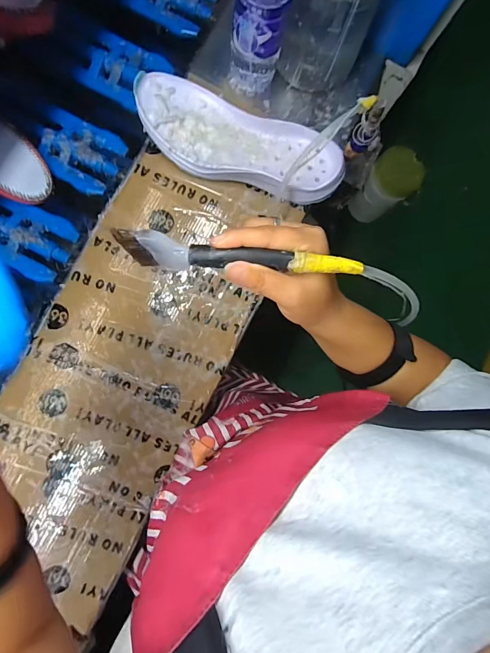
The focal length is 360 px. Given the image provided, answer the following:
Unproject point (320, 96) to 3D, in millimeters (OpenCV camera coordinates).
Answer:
(109, -332, 527)

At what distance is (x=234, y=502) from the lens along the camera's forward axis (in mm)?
244

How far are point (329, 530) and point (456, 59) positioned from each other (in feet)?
2.05

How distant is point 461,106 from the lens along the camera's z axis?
0.52 metres

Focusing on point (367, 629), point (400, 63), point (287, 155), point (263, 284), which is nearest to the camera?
point (367, 629)

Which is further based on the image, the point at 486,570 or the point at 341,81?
the point at 341,81

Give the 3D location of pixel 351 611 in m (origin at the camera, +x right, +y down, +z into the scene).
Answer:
(0.051, 0.137, 0.175)

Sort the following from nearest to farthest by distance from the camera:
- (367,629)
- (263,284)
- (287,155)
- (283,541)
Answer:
(367,629) < (283,541) < (263,284) < (287,155)

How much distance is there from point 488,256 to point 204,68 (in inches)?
19.25

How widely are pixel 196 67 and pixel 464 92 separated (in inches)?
14.98

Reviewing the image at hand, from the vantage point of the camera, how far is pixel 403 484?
0.719 feet

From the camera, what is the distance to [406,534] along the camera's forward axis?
0.20m

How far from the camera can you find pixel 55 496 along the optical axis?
454 millimetres

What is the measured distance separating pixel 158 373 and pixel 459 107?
56.3 cm

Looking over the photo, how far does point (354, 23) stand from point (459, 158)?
9.31 inches

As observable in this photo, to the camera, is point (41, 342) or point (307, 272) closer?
point (307, 272)

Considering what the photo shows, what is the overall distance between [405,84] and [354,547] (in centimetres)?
66.5

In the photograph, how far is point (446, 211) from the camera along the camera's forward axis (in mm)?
560

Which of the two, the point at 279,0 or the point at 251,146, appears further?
the point at 251,146

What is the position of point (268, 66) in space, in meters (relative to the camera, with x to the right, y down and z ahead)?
(0.033, -0.356, 0.500)

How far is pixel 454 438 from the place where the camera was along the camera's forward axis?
0.806 feet

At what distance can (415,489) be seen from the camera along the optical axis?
215 mm

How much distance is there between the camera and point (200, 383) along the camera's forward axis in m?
0.48
